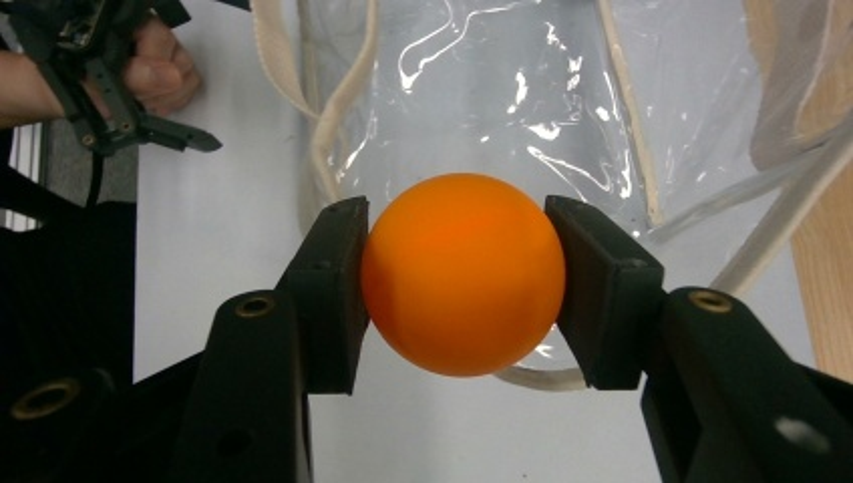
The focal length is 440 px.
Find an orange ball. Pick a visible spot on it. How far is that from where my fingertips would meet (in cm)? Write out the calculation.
Where the fingertips would meet: pixel (460, 266), depth ≈ 11.2 cm
Orange ball: pixel (463, 266), depth ≈ 8.6 cm
Forward = object depth − fingertip depth = 8.6 − 11.2 = -2.6 cm
Right of the fingertips ≈ -0.1 cm
Down from the fingertips ≈ -0.2 cm
Total distance = √(forward² + right² + down²) = √((-2.6)² + (-0.1)² + (-0.2)²) = 2.6 cm
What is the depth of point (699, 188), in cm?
31.6
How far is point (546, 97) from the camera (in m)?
0.340
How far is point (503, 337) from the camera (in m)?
0.087
